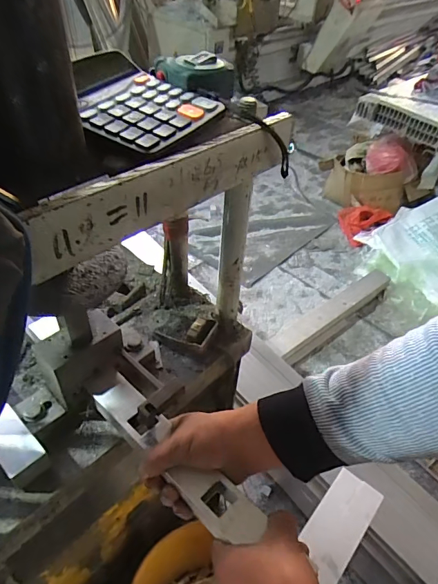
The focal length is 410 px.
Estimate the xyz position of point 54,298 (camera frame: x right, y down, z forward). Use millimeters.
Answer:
(-149, 6, 374)

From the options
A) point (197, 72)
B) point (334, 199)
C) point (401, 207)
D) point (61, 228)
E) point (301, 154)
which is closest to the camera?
point (61, 228)

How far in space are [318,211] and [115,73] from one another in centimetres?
181.1

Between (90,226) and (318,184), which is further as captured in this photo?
(318,184)

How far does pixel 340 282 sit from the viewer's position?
176.6 centimetres

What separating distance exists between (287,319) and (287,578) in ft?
4.311

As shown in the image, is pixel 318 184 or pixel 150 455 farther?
pixel 318 184

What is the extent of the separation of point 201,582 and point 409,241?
155.2 cm

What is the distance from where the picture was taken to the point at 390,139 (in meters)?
1.892

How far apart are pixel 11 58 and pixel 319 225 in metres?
1.889

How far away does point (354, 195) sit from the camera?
2005 millimetres

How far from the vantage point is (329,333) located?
59.69 inches

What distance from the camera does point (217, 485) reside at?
409mm

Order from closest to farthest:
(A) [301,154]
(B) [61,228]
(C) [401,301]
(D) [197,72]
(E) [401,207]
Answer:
(B) [61,228] → (D) [197,72] → (C) [401,301] → (E) [401,207] → (A) [301,154]

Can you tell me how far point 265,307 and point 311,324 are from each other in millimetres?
212

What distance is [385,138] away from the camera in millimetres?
1914

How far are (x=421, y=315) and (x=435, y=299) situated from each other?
0.119 meters

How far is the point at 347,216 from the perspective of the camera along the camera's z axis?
80.20 inches

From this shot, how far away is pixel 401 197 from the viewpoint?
6.365 feet

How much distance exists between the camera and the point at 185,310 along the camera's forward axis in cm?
64.6

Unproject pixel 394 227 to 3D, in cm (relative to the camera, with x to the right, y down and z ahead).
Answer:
(80.7, -29.7, 188.9)

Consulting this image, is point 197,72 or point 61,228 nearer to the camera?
point 61,228

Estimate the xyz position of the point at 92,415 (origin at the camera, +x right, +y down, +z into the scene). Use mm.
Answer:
(-157, 154, 512)
